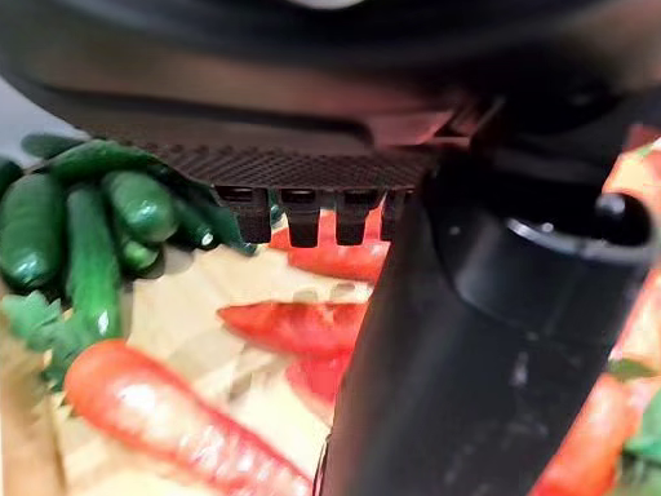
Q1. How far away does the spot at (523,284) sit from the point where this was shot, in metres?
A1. 0.051 m.

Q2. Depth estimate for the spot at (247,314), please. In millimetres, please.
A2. 224 mm.

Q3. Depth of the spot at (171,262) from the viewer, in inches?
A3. 12.1 in.

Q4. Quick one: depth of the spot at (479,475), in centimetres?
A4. 6.7 cm.

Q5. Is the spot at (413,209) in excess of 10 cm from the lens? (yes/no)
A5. No.

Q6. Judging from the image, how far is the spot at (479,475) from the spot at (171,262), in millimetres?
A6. 286 mm.

